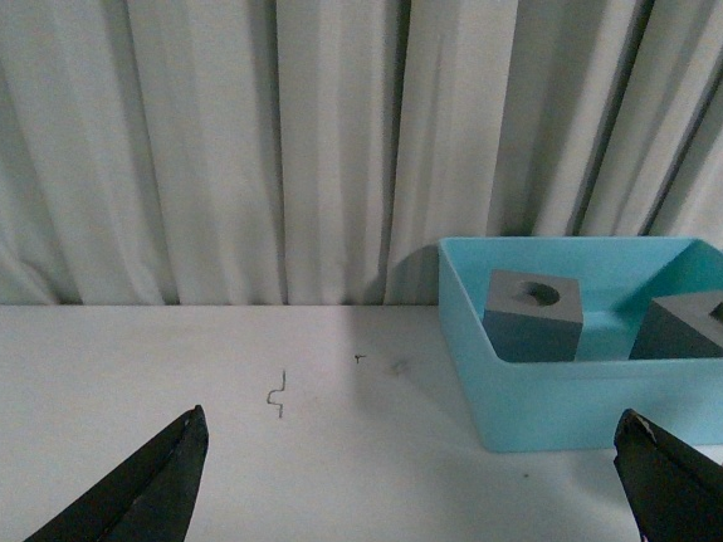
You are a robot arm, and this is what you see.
> Is the gripper to the left of the boxed cube at 533,311 in the image? Format: JSON
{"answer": true}
> If the hand keeps moving straight where it points, how far until the fingertips are level with the boxed cube at 533,311 in cm? A rough figure will do. Format: JSON
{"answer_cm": 33}
